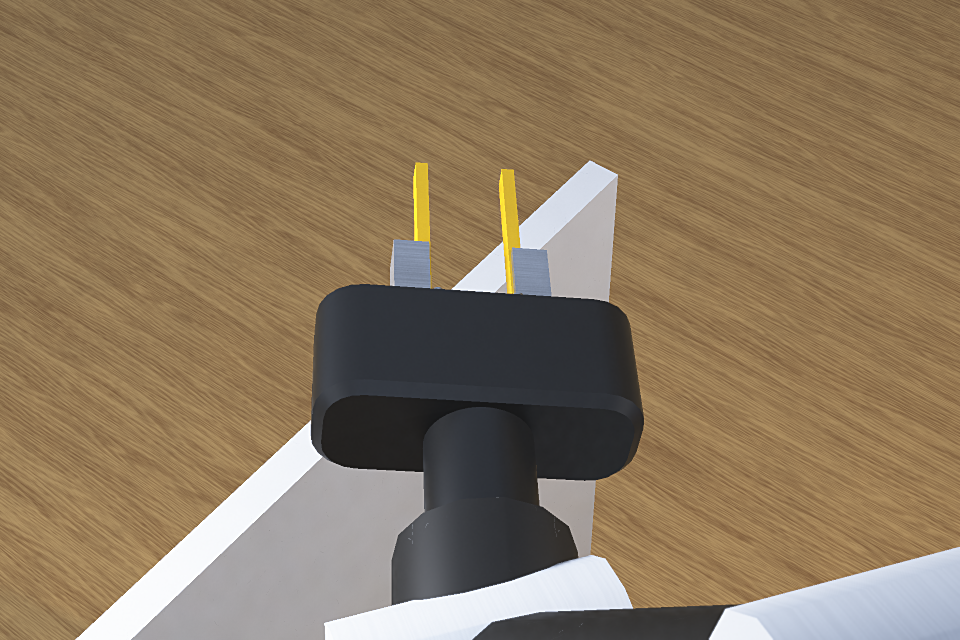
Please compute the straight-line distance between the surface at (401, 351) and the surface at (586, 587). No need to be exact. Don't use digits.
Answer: One hundred forty-three millimetres.
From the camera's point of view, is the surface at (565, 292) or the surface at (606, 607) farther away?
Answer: The surface at (565, 292).
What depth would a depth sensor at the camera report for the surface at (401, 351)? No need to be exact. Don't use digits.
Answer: Six hundred eighty-one millimetres.
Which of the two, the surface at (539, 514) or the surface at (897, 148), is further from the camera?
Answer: The surface at (897, 148).
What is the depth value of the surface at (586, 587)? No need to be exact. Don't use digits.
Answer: Five hundred eighty-three millimetres.
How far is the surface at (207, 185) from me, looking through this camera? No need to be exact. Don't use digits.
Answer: Two thousand two hundred thirty-two millimetres.
